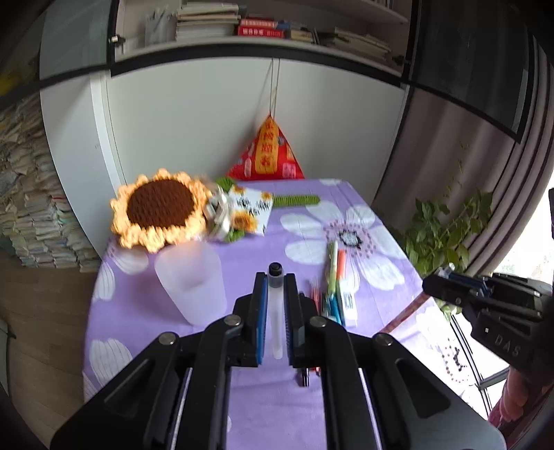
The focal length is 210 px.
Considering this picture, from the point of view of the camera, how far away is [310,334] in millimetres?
75

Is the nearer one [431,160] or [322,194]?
[322,194]

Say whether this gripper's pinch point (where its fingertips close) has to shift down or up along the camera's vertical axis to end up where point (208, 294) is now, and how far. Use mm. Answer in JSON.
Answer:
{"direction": "down", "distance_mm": 39}

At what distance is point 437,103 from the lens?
548mm

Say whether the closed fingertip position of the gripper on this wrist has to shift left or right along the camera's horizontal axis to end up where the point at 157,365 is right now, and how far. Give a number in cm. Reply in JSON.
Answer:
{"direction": "left", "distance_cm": 3.9}

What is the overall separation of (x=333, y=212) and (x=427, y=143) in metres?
0.603

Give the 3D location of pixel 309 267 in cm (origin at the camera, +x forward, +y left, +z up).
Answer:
(34.5, -5.2, -6.8)

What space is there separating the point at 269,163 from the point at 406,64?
70.4cm

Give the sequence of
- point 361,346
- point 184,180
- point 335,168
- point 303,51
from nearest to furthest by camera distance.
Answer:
point 361,346 < point 184,180 < point 303,51 < point 335,168

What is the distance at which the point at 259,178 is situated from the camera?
0.569 meters

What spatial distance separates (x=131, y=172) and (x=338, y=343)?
765mm

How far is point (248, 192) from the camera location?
0.425 meters

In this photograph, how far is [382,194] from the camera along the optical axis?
38.27 inches

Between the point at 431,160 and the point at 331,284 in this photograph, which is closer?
the point at 331,284

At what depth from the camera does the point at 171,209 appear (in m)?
0.325

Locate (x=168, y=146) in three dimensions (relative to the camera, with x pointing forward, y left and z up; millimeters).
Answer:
(571, 345, 250)

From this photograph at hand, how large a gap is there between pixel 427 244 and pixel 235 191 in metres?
0.581

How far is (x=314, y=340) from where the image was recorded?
73 millimetres

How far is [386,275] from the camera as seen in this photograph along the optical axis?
1.123 feet

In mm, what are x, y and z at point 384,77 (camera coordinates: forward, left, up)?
(581, -403, 562)

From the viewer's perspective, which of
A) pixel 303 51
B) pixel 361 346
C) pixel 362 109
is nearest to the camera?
pixel 361 346

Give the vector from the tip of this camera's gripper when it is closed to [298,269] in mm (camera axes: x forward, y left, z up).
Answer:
(209, -33, -36)

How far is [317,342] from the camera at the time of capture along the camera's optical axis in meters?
0.072

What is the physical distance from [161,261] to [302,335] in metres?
0.193

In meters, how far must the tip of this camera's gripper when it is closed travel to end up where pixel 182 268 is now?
0.151

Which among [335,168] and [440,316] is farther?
[335,168]

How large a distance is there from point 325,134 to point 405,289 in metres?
0.578
